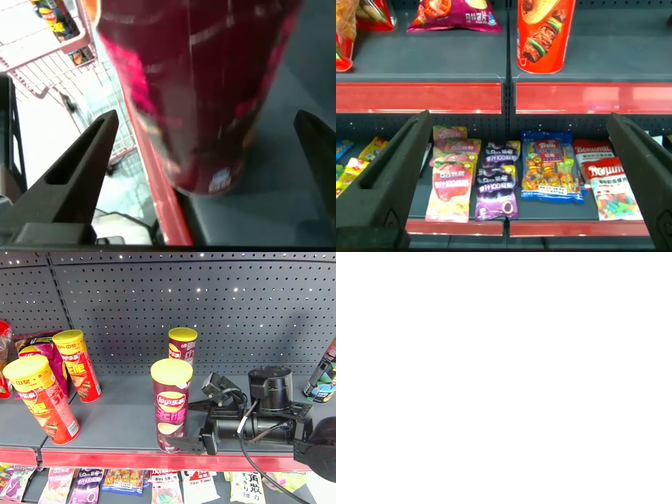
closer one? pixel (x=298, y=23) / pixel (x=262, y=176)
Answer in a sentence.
That would be pixel (x=262, y=176).
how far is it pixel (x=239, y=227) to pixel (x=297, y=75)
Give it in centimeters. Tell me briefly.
Looks like 14.9 cm.
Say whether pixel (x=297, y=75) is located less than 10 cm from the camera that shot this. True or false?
false
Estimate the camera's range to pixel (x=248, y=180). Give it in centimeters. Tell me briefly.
Roughly 16.1 cm.
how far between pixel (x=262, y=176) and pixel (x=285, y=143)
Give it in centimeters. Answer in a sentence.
I get 3.5 cm.
